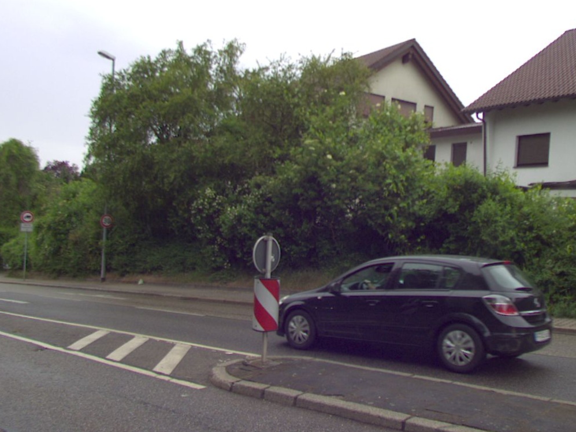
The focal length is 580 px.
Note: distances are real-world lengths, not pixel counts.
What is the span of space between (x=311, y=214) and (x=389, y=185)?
3.43 meters

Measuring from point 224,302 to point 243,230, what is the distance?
9.24 feet

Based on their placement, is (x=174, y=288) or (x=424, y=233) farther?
(x=174, y=288)

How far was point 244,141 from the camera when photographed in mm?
20707

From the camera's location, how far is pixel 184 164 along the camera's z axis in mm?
21589

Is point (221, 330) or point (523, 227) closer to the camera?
point (221, 330)

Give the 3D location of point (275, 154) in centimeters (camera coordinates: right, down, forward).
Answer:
(-44, -213, 2078)

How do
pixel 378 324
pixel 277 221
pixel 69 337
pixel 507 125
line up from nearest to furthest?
pixel 378 324
pixel 69 337
pixel 277 221
pixel 507 125

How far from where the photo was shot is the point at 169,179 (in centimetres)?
2172

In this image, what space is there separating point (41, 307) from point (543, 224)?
13295 mm

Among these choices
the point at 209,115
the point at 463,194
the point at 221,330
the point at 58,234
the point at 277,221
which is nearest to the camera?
the point at 221,330

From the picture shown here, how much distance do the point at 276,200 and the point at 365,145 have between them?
3.39m

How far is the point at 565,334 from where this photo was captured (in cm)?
610

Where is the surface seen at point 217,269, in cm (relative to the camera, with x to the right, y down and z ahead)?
(-269, 200, 2209)

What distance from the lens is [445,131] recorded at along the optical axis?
29.6 meters

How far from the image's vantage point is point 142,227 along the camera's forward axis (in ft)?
84.3

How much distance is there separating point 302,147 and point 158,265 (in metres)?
10.7

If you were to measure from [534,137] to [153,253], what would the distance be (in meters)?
17.1

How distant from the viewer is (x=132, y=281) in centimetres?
2551

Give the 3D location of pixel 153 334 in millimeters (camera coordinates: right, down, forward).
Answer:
(-2390, 2039, 10289)

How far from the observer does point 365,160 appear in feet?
54.9

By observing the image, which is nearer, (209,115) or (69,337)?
(69,337)

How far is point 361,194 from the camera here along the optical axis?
54.2 feet
